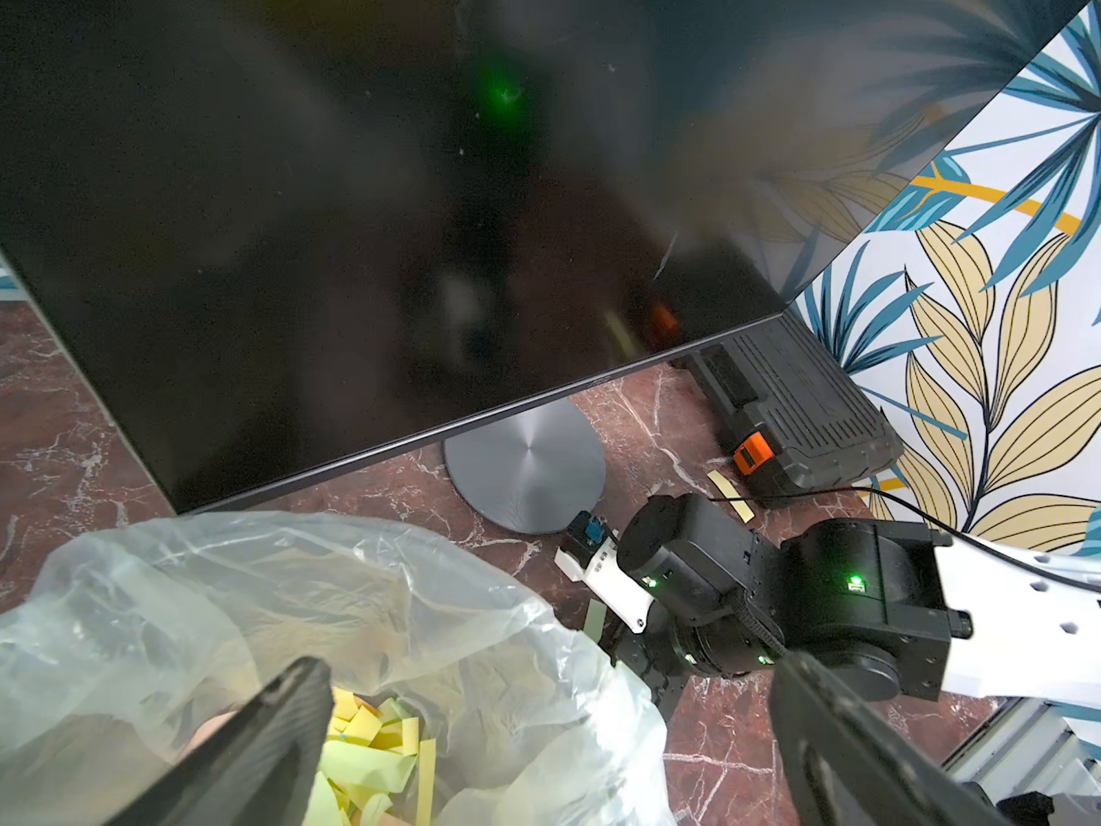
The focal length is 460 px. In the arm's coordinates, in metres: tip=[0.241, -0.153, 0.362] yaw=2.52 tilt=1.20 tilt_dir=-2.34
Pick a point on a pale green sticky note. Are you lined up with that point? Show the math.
Pale green sticky note: at (351, 764)
Spot straight below the gripper: (397, 778)
Error right in the image ≈ -0.030 m
Error up in the image ≈ 0.007 m
Image right, in the arm's axes = (cos(yaw), sin(yaw)) = (cos(2.52), sin(2.52)) = (-0.813, 0.582)
Image up, in the arm's axes = (-sin(yaw), cos(yaw)) = (-0.582, -0.813)
Move = error right × image right + error up × image up = -0.030 × (-0.813, 0.582) + 0.007 × (-0.582, -0.813) = (0.020, -0.023) m
Goal = tip + move = (0.241, -0.153) + (0.020, -0.023) = (0.261, -0.176) m
Length of the move = √(0.020² + (-0.023)²) = 0.030 m
Lined up (within 0.02 m)? 0.030 ≥ 0.02, so no
